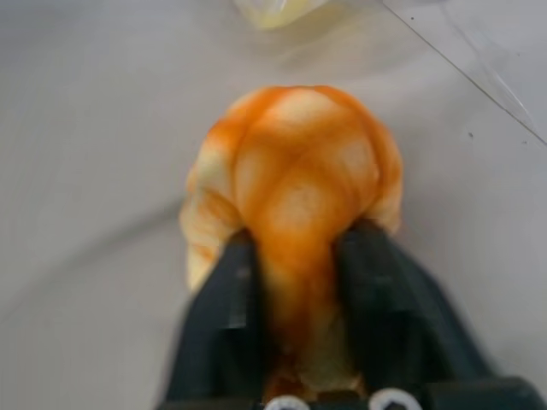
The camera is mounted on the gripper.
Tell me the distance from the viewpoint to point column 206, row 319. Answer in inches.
2.5
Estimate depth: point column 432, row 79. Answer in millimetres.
152
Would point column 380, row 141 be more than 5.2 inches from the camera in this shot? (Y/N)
N
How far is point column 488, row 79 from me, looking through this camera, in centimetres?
15.1
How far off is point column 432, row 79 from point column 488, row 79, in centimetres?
2.5
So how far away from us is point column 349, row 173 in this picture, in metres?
0.079
